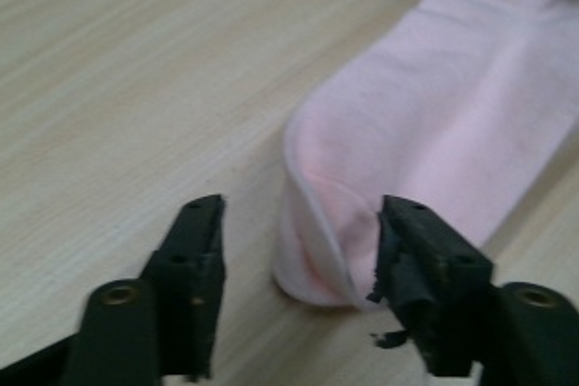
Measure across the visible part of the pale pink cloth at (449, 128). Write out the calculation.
Real size ~ 7.6 cm
Opposite edges: (378, 43), (514, 205)
Size in the image = sqrt((514 - 378)**2 + (205 - 43)**2) = 212 px
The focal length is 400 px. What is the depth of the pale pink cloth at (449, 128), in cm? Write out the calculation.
Depth = focal length * real size / size in the image = 400 * 7.6 / 212 = 14.3 cm
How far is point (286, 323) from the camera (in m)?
0.123
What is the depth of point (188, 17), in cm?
17.4
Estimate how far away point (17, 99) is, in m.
0.154
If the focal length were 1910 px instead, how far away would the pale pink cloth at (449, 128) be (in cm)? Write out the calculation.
Depth = focal length * real size / size in the image = 1910 * 7.6 / 212 = 68.5 cm
